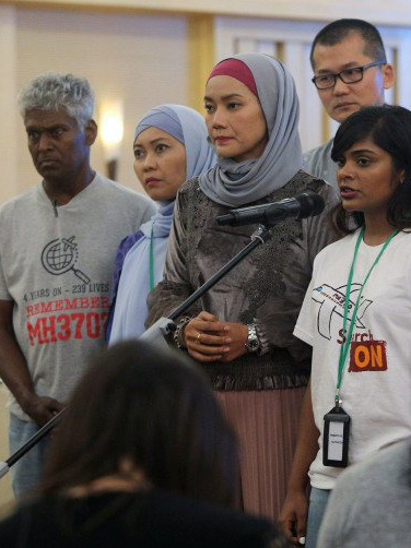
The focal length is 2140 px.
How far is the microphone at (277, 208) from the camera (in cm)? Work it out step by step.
Edges: (220, 225), (324, 201)
Real size across the line of sight ≈ 27.5 cm
Apparent size = √((324 − 220)² + (225 − 201)²) = 107 px
Depth = focal length × real size ÷ apparent size = 2140 × 27.5 ÷ 107 = 550.0 cm
